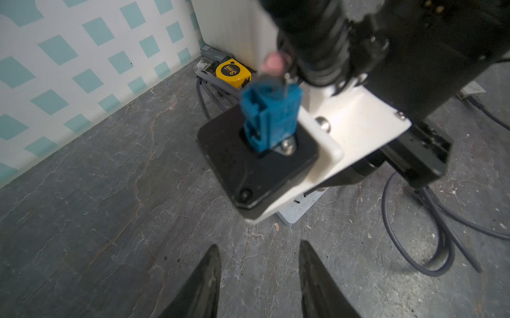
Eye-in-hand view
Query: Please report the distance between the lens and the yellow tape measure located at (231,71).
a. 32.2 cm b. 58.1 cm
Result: a
